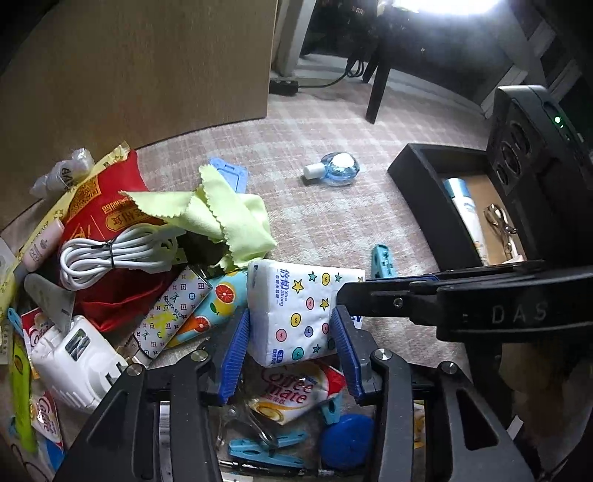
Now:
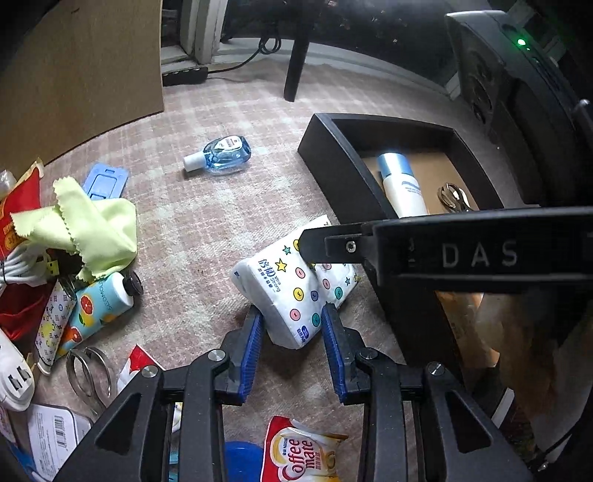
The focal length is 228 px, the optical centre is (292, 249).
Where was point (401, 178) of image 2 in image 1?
[463, 200]
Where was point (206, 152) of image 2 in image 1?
[324, 164]
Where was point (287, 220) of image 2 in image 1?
[389, 229]
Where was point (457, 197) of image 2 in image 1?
[499, 216]
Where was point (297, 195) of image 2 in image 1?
[393, 209]
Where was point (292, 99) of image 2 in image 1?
[372, 121]
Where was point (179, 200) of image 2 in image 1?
[304, 204]
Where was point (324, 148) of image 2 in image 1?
[415, 172]
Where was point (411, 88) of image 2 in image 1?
[455, 109]
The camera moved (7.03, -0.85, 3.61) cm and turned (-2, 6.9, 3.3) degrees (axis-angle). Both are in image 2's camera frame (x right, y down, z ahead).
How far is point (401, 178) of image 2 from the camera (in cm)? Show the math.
In image 1: (463, 200)
Lens distortion: too large to triangulate
Depth ≈ 20.2 cm
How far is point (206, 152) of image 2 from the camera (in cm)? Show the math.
In image 1: (324, 164)
Lens distortion: too large to triangulate
Depth ≈ 16.1 cm
